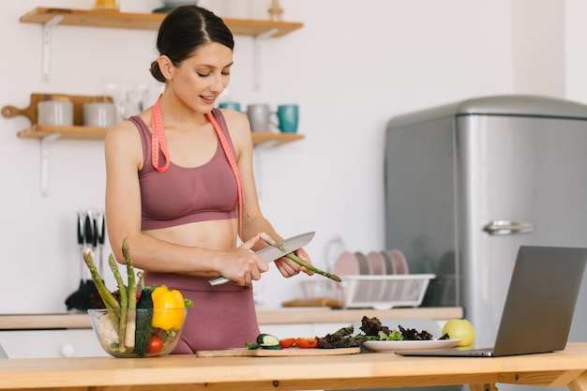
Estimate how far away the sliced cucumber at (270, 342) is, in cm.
241.0
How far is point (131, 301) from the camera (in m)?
2.293
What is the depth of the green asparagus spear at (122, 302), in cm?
229.4
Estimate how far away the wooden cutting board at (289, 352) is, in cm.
239.1
